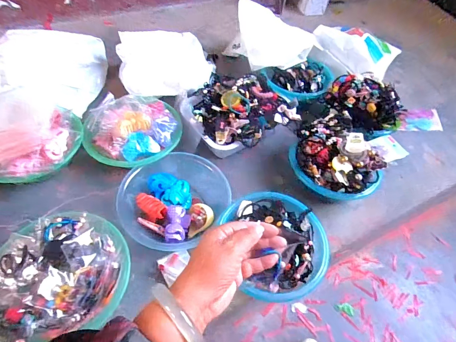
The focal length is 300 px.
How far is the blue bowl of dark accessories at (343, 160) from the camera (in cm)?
74.1
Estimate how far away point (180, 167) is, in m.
0.647
